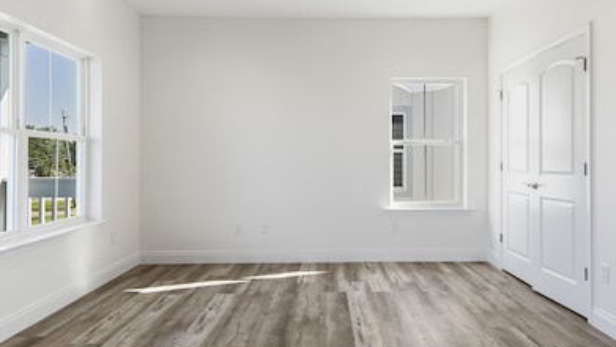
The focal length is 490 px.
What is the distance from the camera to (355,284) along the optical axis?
15.0 feet

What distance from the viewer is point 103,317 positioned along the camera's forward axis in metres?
3.79

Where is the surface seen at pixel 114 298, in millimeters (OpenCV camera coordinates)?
(-1587, 1027, 4296)

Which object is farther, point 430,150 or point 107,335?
point 430,150

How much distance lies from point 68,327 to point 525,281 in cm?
377

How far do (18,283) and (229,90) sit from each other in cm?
286

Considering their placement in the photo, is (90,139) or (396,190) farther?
(396,190)

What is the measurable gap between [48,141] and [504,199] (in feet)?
13.9

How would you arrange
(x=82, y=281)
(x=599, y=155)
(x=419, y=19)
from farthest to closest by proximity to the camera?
(x=419, y=19) > (x=82, y=281) > (x=599, y=155)

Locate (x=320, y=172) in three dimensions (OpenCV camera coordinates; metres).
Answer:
(0.16, -0.02, 5.56)

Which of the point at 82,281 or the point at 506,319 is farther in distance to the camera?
the point at 82,281

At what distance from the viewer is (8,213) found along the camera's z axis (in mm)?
3646

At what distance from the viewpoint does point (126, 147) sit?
5.31 meters

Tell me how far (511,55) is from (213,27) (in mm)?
3228

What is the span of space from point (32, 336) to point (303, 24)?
386 cm

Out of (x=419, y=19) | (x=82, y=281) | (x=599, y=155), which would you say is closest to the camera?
(x=599, y=155)

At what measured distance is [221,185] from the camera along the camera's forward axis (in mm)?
5618

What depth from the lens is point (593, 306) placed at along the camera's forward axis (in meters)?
3.29

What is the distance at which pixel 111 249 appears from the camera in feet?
16.3

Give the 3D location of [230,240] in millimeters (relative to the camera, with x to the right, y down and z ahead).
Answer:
(-841, 736, 5629)

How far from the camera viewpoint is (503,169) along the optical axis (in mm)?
4994

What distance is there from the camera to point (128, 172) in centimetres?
534

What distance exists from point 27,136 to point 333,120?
9.62 ft
